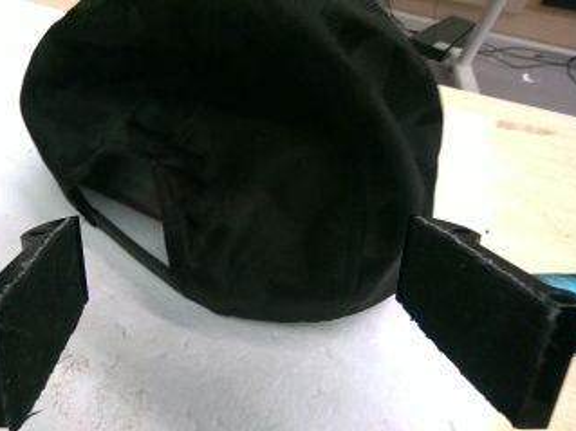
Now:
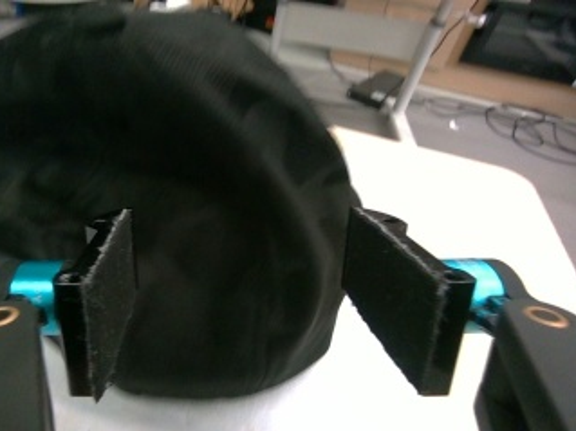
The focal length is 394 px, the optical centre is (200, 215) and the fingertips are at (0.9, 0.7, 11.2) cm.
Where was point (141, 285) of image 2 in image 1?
[240, 215]
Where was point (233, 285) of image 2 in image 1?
[327, 217]
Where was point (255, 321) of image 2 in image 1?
[348, 249]
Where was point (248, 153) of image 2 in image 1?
[353, 91]
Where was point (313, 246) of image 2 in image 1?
[409, 182]
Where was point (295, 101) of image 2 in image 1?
[399, 40]
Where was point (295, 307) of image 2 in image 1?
[388, 237]
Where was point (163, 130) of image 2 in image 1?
[267, 70]
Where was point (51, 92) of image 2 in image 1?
[161, 34]
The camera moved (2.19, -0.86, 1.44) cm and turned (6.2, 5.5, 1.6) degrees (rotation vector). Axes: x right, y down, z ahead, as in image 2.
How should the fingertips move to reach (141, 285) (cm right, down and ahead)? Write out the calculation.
In image 1: (240, 215)
Lens distortion: small
Corrected for the turn = (240, 215) rotated by (-6.2, -5.5, -1.6) degrees = (203, 257)
Disparity in x = 203 − 141 = 62 px
Pixels from centre = 203 − 200 = 3 px
Depth = (focal length × move right − pixels from centre × move ahead) / disparity = (394 × 2.19 − 3 × 1.44) / 62 = (862.86 − 4.32) / 62 = 858.54 / 62 = 13.8 cm
Right of the camera = (x − centre x) × depth / focal length = (141 − 200) × 13.8 / 394 = -2.1 cm
Down from the camera = (y − centre y) × depth / focal length = (285 − 215) × 13.8 / 394 = 2.5 cm
Offset = (right, down, depth) − fingertips = (-2.1, 2.5, 13.8) − (0.9, 0.7, 11.2) = (-3.0, 1.8, 2.6) cm
Between the fingers? no
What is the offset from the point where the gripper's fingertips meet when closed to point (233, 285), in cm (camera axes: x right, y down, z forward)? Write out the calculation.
In image 1: (327, 217)
Lens distortion: small
Corrected for the turn = (327, 217) rotated by (-6.2, -5.5, -1.6) degrees = (288, 256)
Disparity in x = 288 − 233 = 55 px
Pixels from centre = 288 − 200 = 88 px
Depth = (focal length × move right − pixels from centre × move ahead) / disparity = (394 × 2.19 − 88 × 1.44) / 55 = (862.86 − 126.72) / 55 = 736.14 / 55 = 13.4 cm
Right of the camera = (x − centre x) × depth / focal length = (233 − 200) × 13.4 / 394 = 1.1 cm
Down from the camera = (y − centre y) × depth / focal length = (285 − 215) × 13.4 / 394 = 2.4 cm
Offset = (right, down, depth) − fingertips = (1.1, 2.4, 13.4) − (0.9, 0.7, 11.2) = (0.2, 1.7, 2.2) cm
Between the fingers? no
